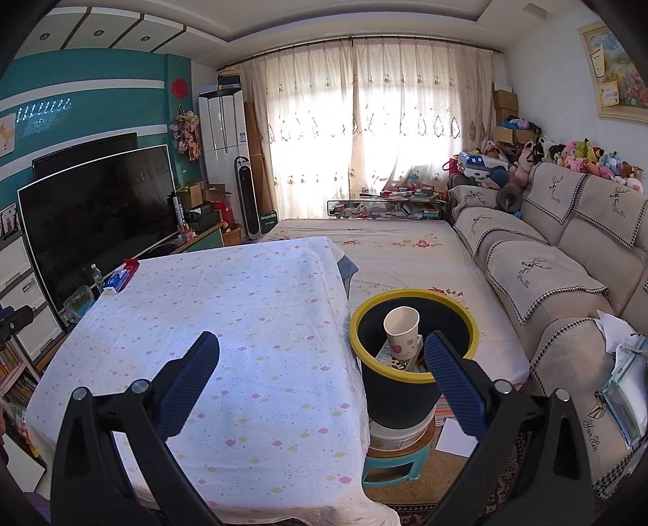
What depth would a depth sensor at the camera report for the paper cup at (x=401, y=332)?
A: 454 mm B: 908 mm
A
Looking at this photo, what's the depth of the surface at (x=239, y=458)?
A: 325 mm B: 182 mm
B
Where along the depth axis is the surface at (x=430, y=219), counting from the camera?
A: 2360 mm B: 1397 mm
A
